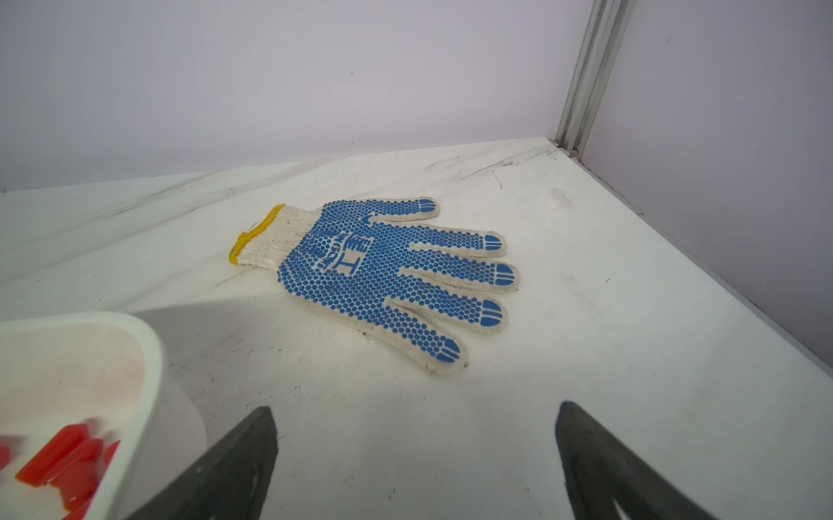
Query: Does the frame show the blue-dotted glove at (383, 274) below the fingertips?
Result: no
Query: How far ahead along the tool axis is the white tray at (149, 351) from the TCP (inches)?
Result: 0.8 inches
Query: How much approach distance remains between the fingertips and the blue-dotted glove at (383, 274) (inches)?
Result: 5.1 inches
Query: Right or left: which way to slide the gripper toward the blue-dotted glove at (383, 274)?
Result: left
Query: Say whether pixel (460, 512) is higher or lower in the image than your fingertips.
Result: lower
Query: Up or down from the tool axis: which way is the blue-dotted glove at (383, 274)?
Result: down
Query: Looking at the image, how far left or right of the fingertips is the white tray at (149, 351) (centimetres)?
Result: left: 10.0 centimetres
